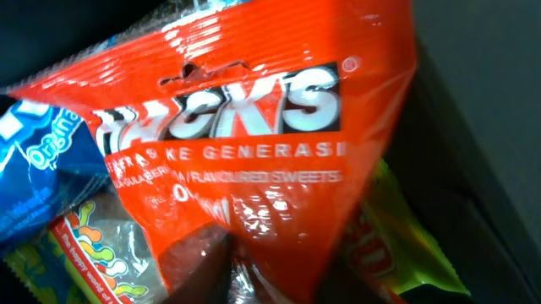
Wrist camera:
> The surface at (114, 279) and the surface at (65, 30): distance? Answer in a sentence.
The vector from the surface at (114, 279) to the surface at (65, 30) has a length of 108 mm.
> In three-dimensional space, how far apart are the surface at (51, 249) and the surface at (145, 95)? Answer in a sentence.
The segment joining the surface at (51, 249) and the surface at (145, 95) has a length of 104 mm.
> For this image, is the surface at (114, 279) less than 200 mm away from the camera? Reply YES or NO.
YES
> From where the camera stands, is the surface at (150, 69) or the surface at (51, 249) closer? Answer in a sentence.
The surface at (150, 69) and the surface at (51, 249) differ in depth, and the closer of them is the surface at (150, 69).
